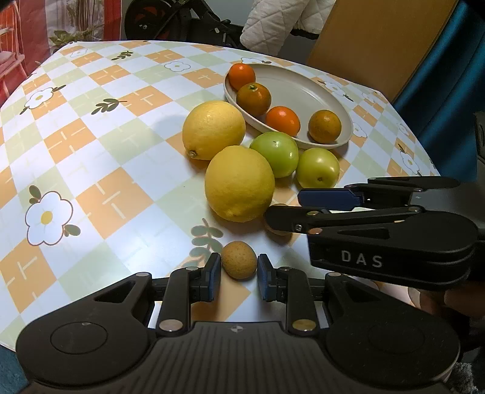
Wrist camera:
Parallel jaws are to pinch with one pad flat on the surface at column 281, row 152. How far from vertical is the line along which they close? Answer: 31 degrees
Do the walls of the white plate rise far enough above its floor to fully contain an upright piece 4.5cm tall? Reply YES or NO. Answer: NO
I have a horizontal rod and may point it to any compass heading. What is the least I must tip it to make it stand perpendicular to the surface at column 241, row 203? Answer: 30 degrees
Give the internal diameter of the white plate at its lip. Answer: 19.0cm
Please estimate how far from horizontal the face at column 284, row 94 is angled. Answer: 3 degrees
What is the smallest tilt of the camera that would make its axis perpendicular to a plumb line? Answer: 55 degrees
